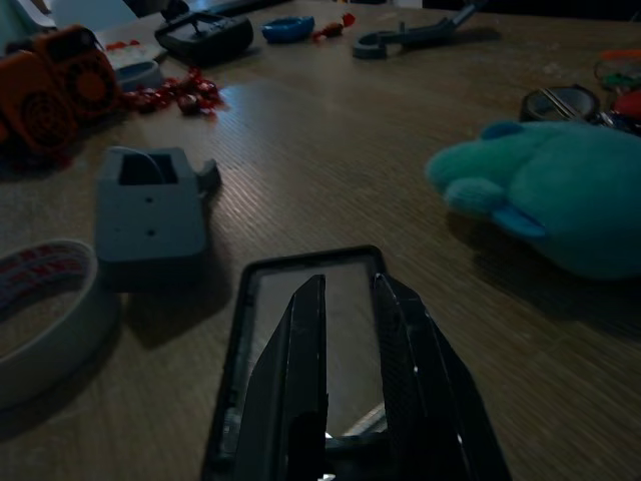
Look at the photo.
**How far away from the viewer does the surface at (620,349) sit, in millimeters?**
Looks like 135 mm.

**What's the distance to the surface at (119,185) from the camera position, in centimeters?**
Approximately 19.0 cm.

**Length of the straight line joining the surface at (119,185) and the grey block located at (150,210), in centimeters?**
Straight line: 2.2 cm.

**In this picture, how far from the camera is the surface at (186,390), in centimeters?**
15.3 cm.

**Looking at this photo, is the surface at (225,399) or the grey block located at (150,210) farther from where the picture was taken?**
It would be the grey block located at (150,210).

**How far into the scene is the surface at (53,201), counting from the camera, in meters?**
Around 0.293 m.

